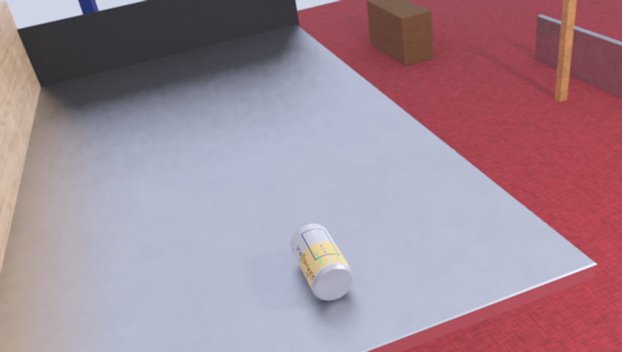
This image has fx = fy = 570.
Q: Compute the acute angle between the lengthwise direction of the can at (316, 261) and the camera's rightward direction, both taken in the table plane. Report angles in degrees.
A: 72
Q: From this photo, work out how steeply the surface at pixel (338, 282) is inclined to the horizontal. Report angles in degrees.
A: 90
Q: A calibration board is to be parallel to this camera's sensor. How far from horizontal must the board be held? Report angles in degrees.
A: 59
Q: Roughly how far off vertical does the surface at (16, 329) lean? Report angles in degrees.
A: 90
